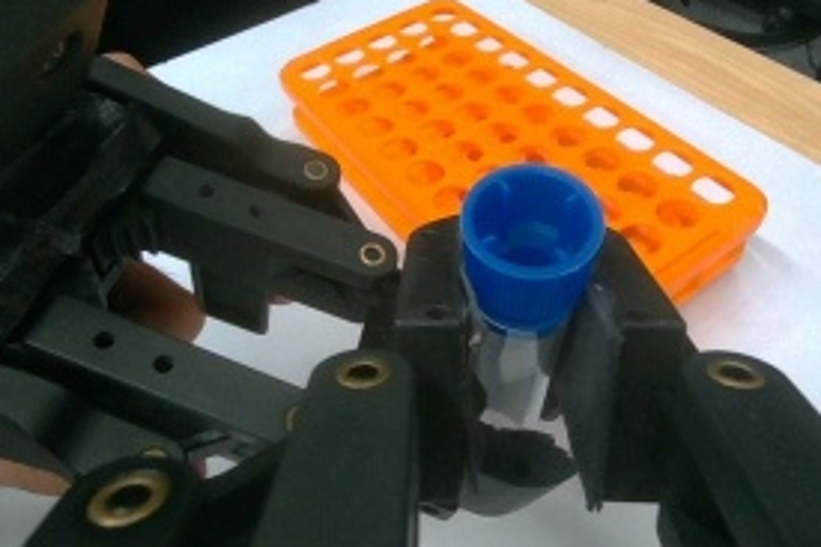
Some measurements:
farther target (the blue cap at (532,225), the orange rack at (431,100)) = the orange rack
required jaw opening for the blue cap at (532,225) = 1.7 centimetres
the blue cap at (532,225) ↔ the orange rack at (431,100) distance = 25.4 centimetres
